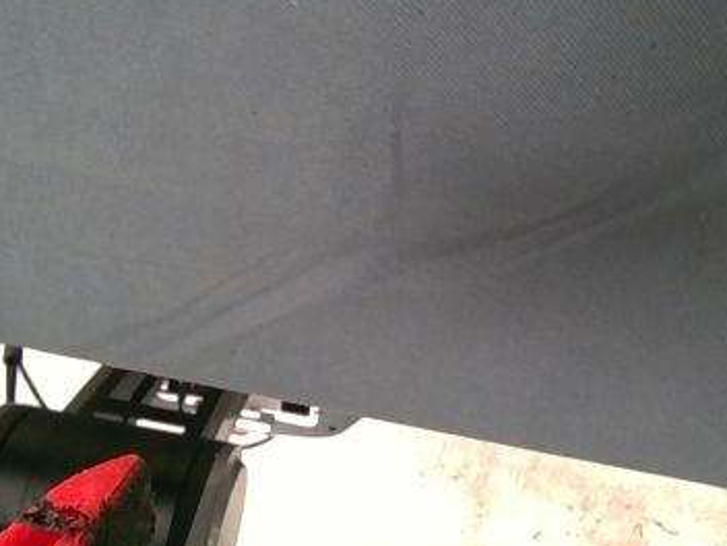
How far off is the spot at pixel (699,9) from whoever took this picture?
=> 16.8 cm
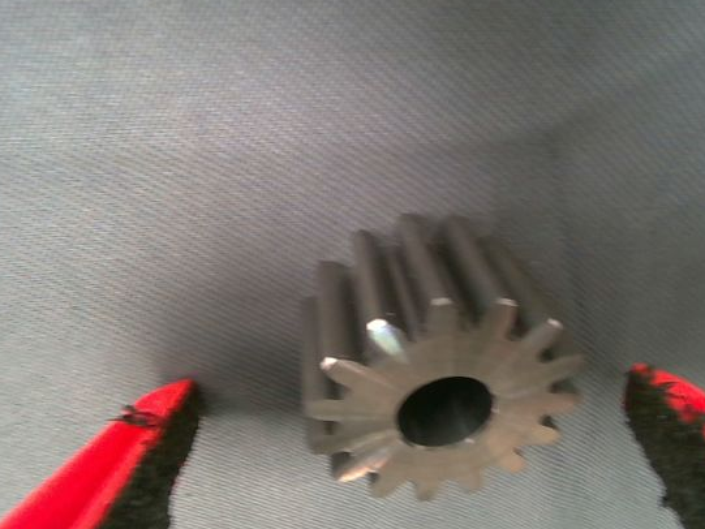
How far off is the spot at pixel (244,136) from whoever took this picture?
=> 7.7 cm
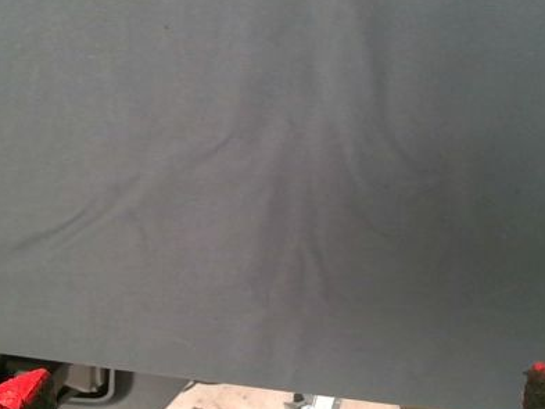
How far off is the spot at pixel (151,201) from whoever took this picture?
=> 26.4 cm
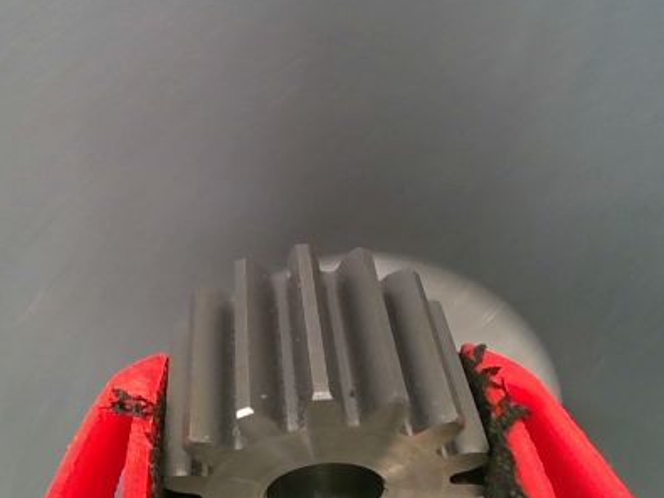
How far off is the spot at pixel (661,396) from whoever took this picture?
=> 24.8 cm
